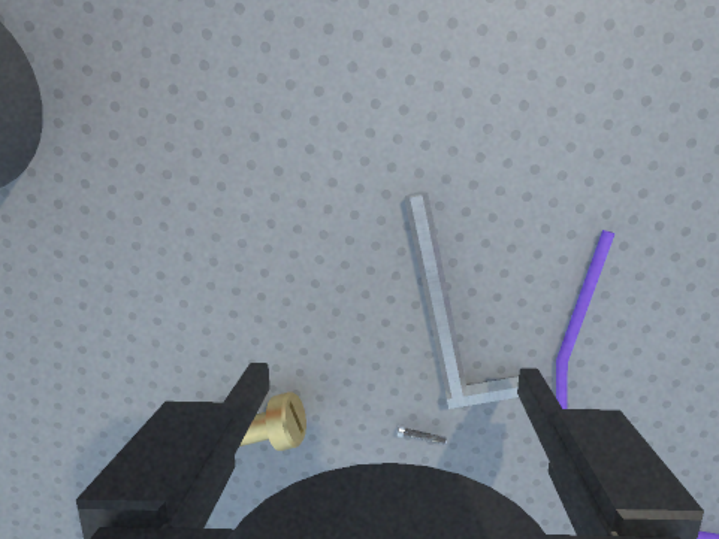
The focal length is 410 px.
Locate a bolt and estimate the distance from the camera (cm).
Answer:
(419,435), 15.8 cm

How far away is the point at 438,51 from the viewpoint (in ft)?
0.388

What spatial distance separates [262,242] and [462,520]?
111 millimetres

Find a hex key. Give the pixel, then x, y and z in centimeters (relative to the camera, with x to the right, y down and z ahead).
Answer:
[444, 314], at (2.9, 1.5, 13.7)

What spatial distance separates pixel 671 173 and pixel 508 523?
0.122 meters

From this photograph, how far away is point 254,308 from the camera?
0.153 m

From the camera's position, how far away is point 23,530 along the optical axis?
20.0 cm

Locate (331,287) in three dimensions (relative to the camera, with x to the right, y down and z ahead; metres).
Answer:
(-0.010, 0.006, 0.147)

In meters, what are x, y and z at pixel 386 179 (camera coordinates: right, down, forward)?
(0.009, -0.030, 0.132)

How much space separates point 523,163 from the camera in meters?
0.125

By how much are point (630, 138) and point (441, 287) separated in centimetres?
7.7

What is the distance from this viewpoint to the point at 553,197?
0.417 ft

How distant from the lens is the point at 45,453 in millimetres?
185

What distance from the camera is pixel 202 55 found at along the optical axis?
12.8 centimetres

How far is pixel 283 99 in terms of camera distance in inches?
5.06

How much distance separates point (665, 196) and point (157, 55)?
0.169m
